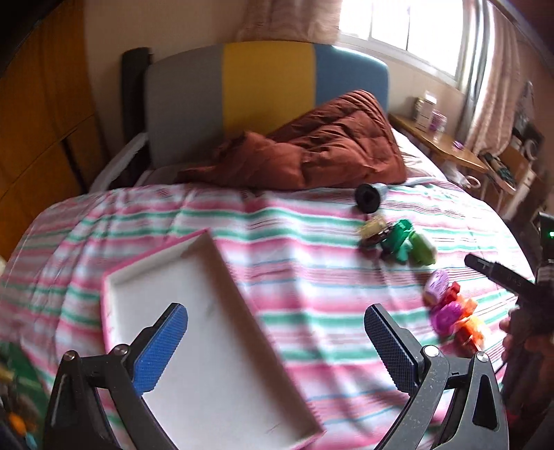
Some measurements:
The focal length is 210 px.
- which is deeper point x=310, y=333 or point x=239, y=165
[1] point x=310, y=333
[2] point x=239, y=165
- 2
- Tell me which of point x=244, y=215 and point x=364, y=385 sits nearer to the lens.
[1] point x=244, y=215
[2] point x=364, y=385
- 2
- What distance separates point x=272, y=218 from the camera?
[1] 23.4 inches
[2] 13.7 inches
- 2
